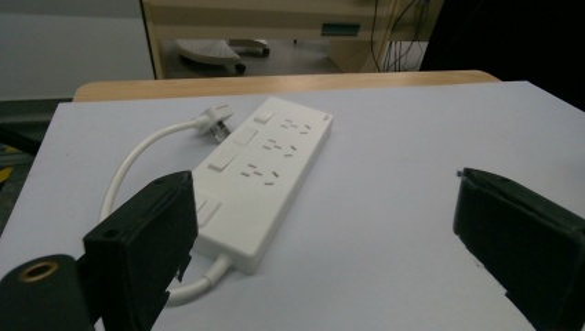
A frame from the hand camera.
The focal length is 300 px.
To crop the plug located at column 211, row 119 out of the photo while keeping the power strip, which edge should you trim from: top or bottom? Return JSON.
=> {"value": "top"}
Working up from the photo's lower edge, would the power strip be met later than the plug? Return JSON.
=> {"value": "no"}
